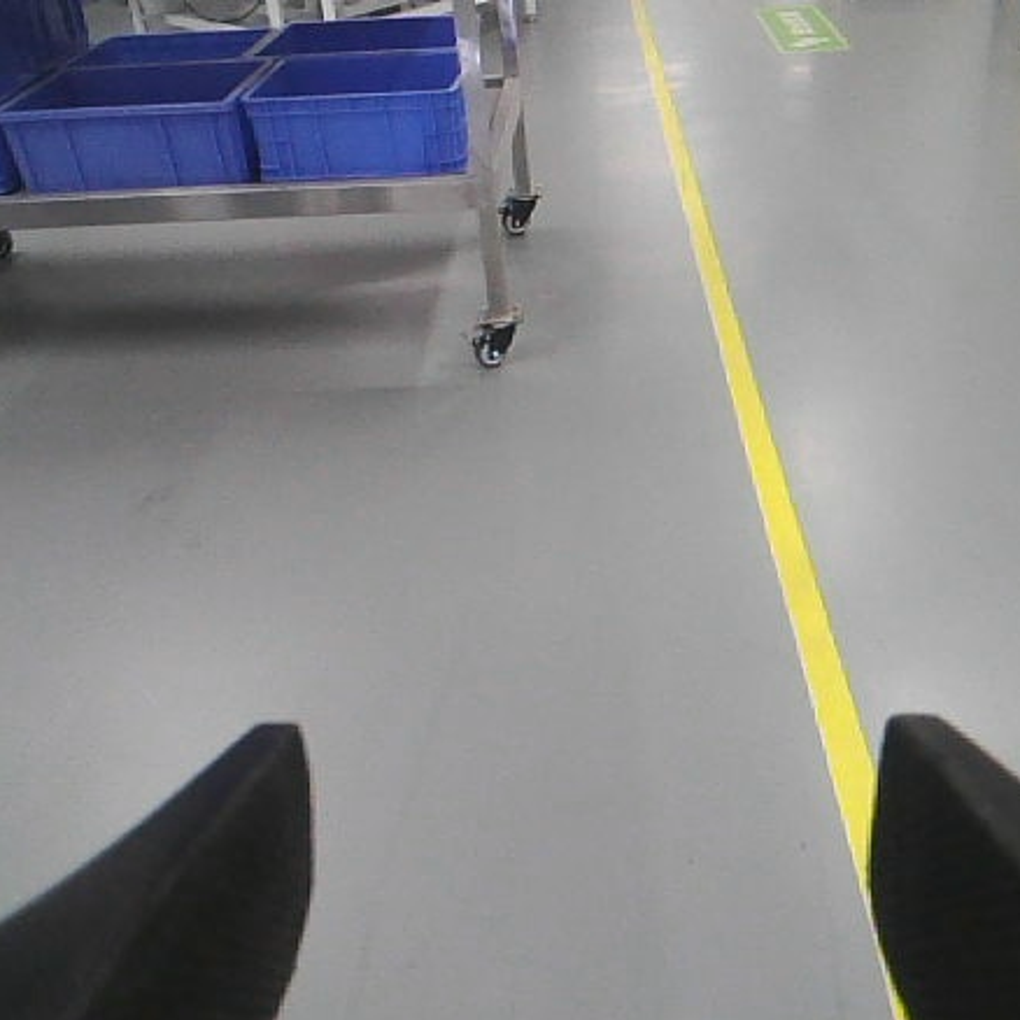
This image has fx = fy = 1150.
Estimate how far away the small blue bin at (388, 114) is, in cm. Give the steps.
True size: about 40.5 cm
Opposite edges: (253, 121), (464, 111)
Apparent size = sqrt((464 - 253)^2 + (121 - 111)^2) = 211 px
Distance from the camera = focal length * true size / apparent size = 1150 * 40.5 / 211 = 220.7 cm
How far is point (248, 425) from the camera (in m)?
2.237
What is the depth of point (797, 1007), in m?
1.171
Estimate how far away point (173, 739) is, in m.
1.540
